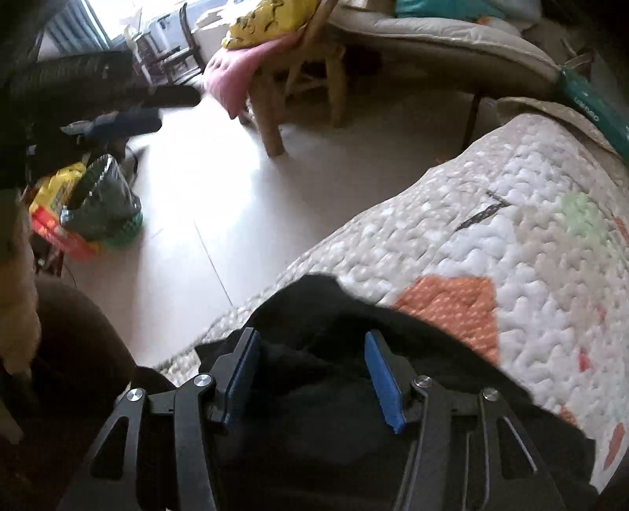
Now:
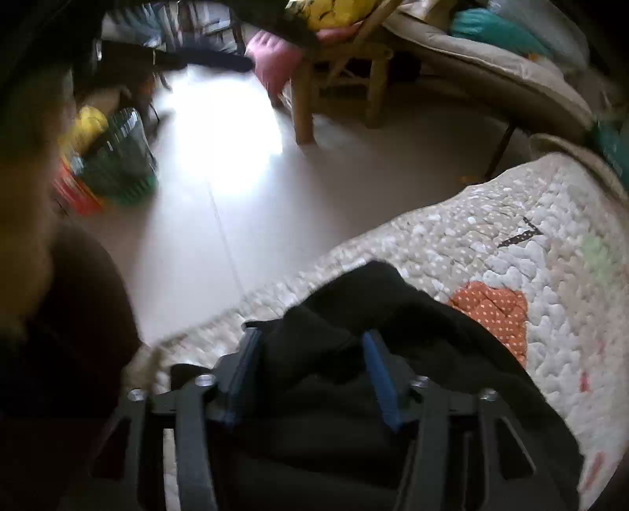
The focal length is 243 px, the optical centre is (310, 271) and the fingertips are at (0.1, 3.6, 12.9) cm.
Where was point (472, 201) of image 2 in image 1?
[429, 185]
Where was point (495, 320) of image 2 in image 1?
[455, 313]
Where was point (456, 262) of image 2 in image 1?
[406, 257]
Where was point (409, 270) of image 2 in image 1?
[355, 275]
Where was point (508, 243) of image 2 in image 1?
[468, 223]
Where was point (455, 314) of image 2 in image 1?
[398, 318]
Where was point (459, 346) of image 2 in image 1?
[406, 350]
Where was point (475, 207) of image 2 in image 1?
[432, 191]
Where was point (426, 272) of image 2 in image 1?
[374, 274]
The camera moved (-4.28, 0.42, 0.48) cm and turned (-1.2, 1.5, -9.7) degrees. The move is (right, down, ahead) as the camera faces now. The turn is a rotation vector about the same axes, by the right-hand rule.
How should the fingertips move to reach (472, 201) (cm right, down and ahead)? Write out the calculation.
Same point in image 1: (429, 185)
Lens distortion: too large to triangulate
Depth by eye ≈ 19.8 cm
Right of the camera ≈ 16.3 cm
Down from the camera ≈ -7.0 cm
Offset = (right, down, depth) − fingertips = (16.3, -7.0, 19.8) − (0.1, 3.6, 12.9) = (16.2, -10.6, 6.9) cm
Between the fingers? no
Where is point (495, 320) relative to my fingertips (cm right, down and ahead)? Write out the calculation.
Same point in image 1: (455, 313)
Lens distortion: too large to triangulate
Depth by eye ≈ 12.0 cm
Right of the camera ≈ 11.8 cm
Down from the camera ≈ 3.1 cm
Offset = (right, down, depth) − fingertips = (11.8, 3.1, 12.0) − (0.1, 3.6, 12.9) = (11.7, -0.5, -0.9) cm
Between the fingers? no
